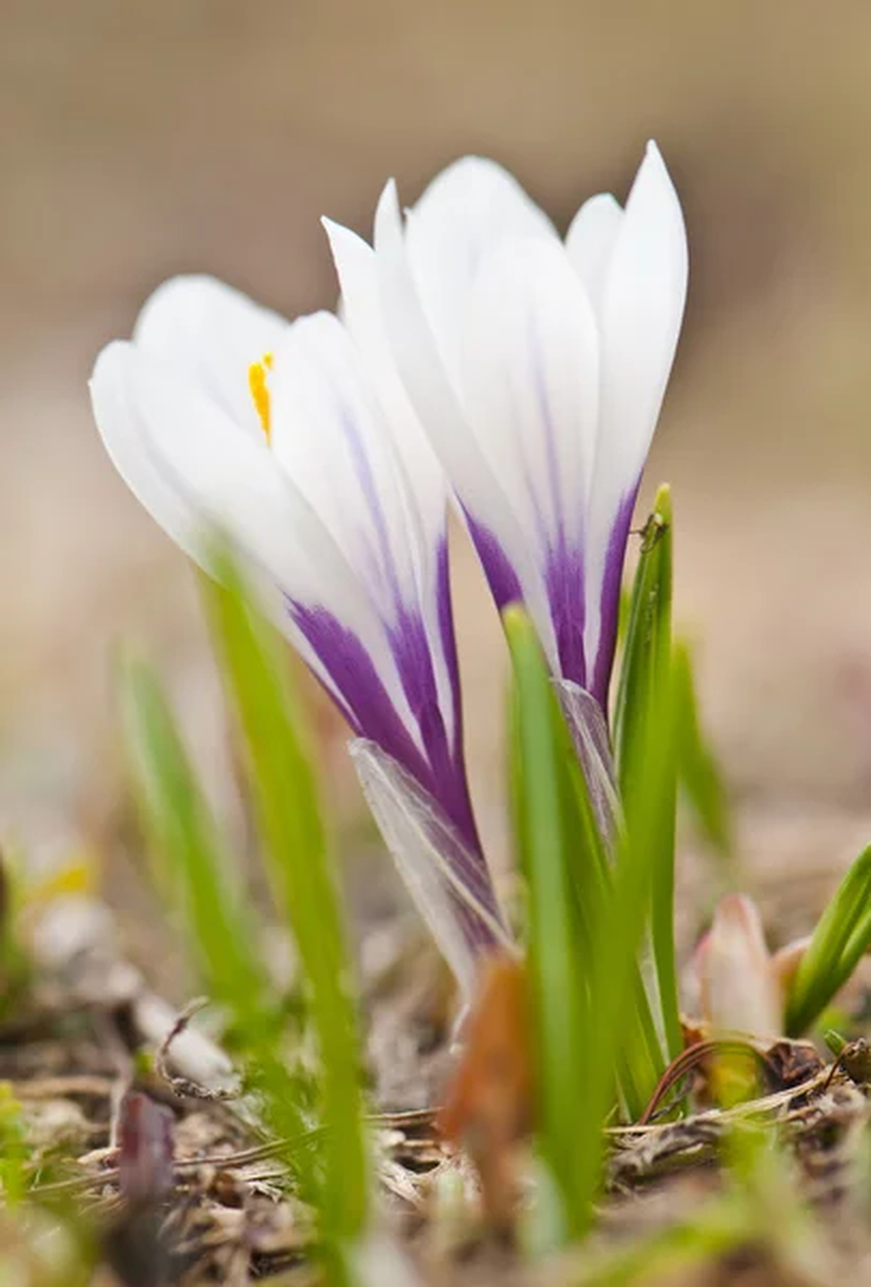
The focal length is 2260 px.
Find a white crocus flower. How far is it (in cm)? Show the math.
Position in the image: (309, 515)
Endpoints: (174, 284), (496, 921)
Apparent size = √((496 − 174)² + (921 − 284)²) = 714 px
Real size ≈ 5.6 cm
Distance = focal length × real size / apparent size = 2260 × 5.6 / 714 = 17.7 cm
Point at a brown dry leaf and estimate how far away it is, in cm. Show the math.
Position in the image: (494, 1086)
Endpoints: (488, 1217), (500, 957)
Apparent size = √((500 − 488)² + (1217 − 957)²) = 260 px
Real size ≈ 1.7 cm
Distance = focal length × real size / apparent size = 2260 × 1.7 / 260 = 14.8 cm
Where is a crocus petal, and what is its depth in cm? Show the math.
Position in the image: (633, 376)
Endpoints: (591, 668), (655, 149)
Apparent size = √((655 − 591)² + (668 − 149)²) = 523 px
Real size ≈ 4.0 cm
Distance = focal length × real size / apparent size = 2260 × 4.0 / 523 = 17.3 cm
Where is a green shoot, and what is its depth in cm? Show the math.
Position in the image: (301, 886)
Endpoints: (224, 558), (340, 1273)
Apparent size = √((340 − 224)² + (1273 − 558)²) = 724 px
Real size ≈ 4.8 cm
Distance = focal length × real size / apparent size = 2260 × 4.8 / 724 = 15.0 cm
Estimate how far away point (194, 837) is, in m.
0.15
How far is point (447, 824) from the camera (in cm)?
18.0
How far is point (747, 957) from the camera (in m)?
0.19
